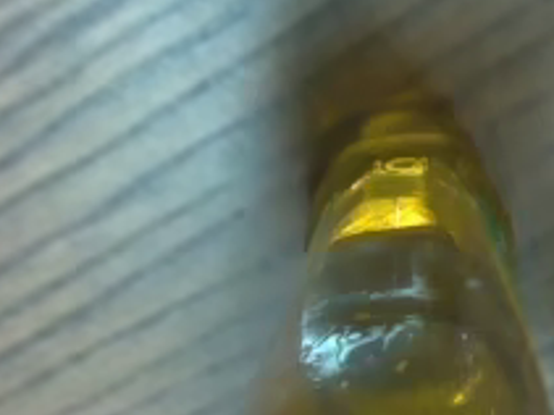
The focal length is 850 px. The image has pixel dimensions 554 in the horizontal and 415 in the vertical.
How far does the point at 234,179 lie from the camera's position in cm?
20.1

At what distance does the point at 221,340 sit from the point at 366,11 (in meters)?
0.086

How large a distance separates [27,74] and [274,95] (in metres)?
0.055

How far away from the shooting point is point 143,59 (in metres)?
0.196

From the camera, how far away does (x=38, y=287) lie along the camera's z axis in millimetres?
213

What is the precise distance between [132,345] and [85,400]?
1.9cm

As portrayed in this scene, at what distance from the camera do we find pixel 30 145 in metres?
0.204

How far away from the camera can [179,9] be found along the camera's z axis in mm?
192

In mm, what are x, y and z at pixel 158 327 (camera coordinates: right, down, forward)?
(-28, 29, 213)

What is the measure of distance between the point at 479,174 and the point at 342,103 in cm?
3.5

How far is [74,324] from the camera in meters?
0.214

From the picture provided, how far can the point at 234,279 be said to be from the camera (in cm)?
20.7

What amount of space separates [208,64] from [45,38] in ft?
0.117

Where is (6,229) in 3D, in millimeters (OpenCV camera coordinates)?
(-62, 5, 210)

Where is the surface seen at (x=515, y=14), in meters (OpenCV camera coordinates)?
(0.053, -0.043, 0.184)

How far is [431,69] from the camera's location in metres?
0.189

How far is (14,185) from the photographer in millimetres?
206

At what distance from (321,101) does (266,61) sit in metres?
0.015
